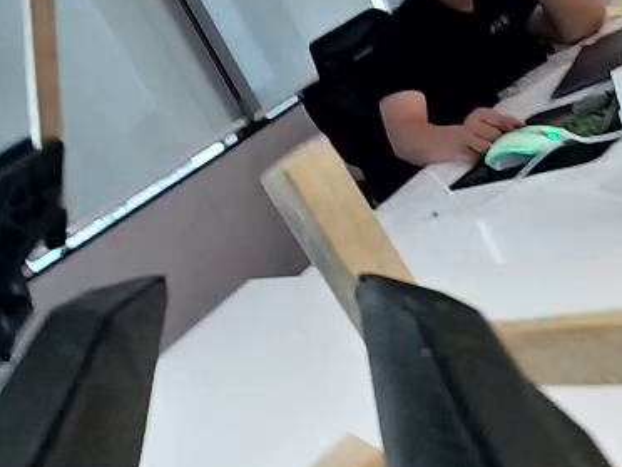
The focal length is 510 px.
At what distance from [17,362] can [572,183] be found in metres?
0.694

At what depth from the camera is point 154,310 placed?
86 mm

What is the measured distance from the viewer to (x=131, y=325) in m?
0.074

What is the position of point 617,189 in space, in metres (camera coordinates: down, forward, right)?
(-0.043, 0.584, 0.318)

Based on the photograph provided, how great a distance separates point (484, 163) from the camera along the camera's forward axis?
0.887 meters

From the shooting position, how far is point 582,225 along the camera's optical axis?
552 mm

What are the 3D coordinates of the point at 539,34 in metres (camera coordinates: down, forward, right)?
(-0.478, 1.361, 0.545)

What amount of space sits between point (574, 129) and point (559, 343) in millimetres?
697

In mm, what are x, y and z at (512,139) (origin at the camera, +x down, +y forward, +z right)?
(-135, 805, 291)

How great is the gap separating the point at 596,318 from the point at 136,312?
16.3cm

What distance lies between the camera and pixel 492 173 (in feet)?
2.725

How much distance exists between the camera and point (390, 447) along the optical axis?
0.278ft

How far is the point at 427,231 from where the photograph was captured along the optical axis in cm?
75.2

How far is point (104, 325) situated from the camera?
6.7cm

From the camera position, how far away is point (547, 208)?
62.9cm
